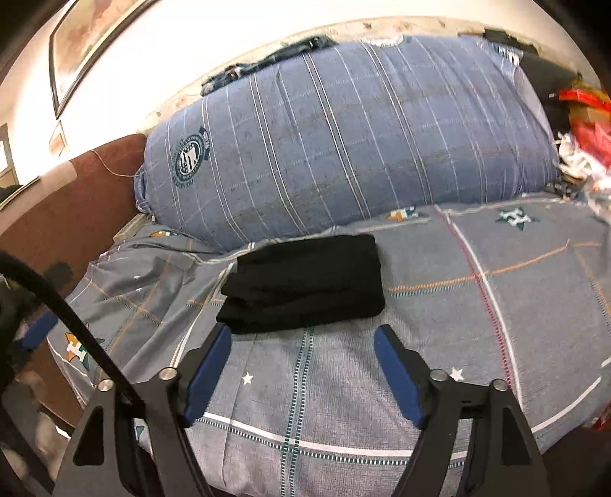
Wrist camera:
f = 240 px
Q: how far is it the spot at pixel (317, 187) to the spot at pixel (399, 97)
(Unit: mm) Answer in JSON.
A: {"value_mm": 303}
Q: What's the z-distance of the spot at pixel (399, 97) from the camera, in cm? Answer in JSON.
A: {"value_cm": 41}
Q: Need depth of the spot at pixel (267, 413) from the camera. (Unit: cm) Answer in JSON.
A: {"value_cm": 22}
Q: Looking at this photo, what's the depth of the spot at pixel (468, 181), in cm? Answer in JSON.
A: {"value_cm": 43}
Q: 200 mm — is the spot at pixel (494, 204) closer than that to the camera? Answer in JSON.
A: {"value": false}
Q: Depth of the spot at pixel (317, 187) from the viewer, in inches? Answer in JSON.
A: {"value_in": 20}
